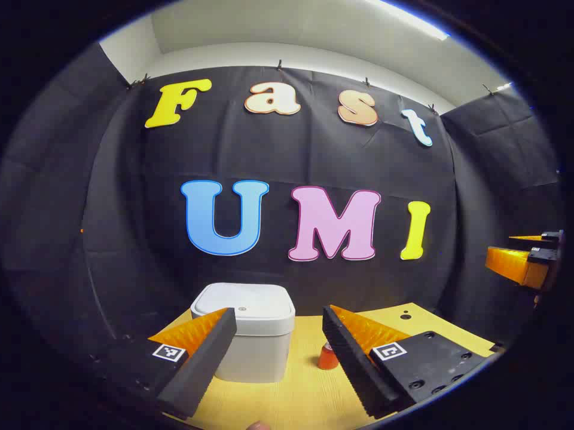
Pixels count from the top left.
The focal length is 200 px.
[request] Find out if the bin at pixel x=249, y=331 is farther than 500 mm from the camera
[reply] Nope.
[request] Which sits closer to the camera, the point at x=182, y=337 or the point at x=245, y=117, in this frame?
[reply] point at x=182, y=337
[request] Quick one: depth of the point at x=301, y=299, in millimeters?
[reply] 727
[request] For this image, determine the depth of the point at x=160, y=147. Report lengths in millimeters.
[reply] 632
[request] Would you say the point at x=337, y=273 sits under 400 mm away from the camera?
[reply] Nope.
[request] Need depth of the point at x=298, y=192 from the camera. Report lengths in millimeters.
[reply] 695
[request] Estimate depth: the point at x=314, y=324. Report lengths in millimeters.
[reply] 665
